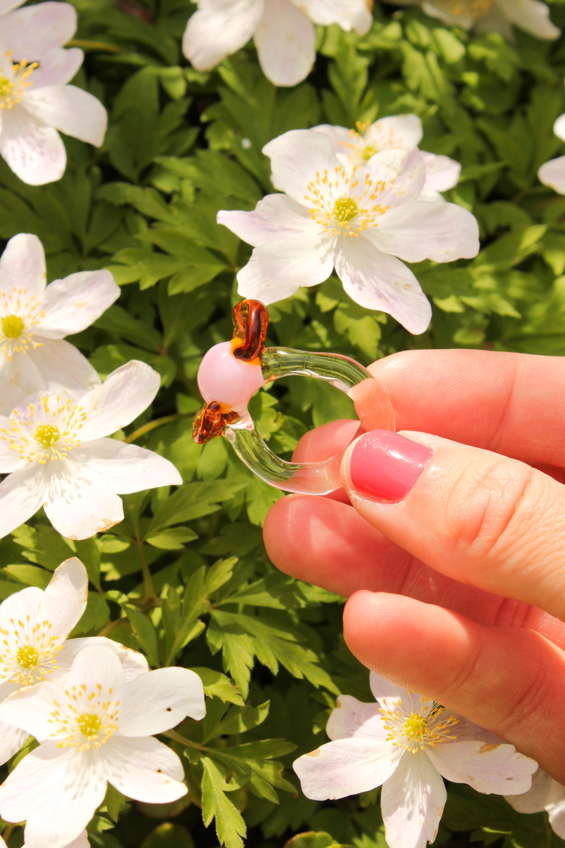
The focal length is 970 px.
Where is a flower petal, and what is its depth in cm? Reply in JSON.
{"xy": [426, 232], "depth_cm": 15.9}
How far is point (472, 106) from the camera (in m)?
0.202
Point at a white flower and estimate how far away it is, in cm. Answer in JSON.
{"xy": [347, 226], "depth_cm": 15.9}
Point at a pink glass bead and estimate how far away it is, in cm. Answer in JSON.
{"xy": [228, 378], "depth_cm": 13.0}
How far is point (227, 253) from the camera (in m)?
0.173
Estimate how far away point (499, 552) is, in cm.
13.2
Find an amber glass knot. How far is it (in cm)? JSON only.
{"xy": [249, 330], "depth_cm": 13.0}
